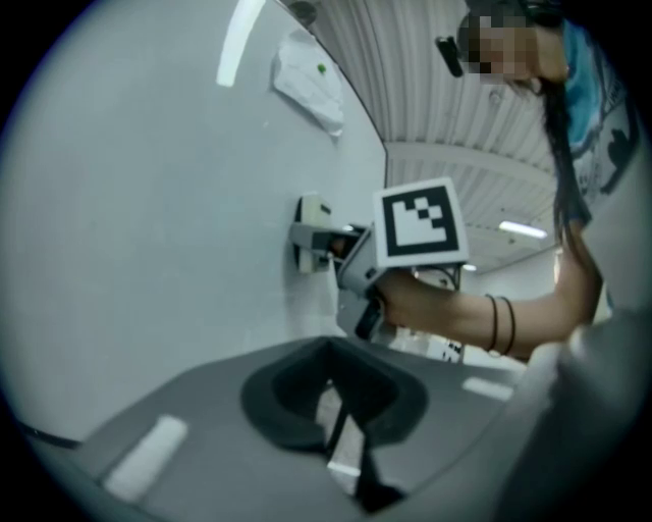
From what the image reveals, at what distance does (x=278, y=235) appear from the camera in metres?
0.197

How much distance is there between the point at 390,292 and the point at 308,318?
0.161 metres

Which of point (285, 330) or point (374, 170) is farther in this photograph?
point (374, 170)

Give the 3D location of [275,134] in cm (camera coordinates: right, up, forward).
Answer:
(-7.4, 17.7, 17.3)

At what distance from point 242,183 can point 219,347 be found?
0.188m

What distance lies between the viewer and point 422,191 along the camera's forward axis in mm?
101

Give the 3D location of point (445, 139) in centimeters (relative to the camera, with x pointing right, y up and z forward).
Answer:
(139.7, 145.1, 127.4)

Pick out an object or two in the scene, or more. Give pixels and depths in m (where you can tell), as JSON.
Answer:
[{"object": "eraser", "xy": [312, 210], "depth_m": 0.205}, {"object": "board", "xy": [152, 235]}]

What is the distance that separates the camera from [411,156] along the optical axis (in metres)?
1.520

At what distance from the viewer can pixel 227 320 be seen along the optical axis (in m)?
0.147

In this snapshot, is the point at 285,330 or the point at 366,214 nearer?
the point at 285,330

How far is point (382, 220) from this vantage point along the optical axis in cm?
11.8

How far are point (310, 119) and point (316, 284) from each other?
0.301 m

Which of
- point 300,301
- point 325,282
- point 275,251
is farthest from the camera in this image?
point 325,282

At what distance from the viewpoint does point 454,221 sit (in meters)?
0.089

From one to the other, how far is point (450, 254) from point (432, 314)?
65 mm

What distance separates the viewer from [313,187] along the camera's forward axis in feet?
0.794

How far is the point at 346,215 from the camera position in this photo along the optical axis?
332 mm
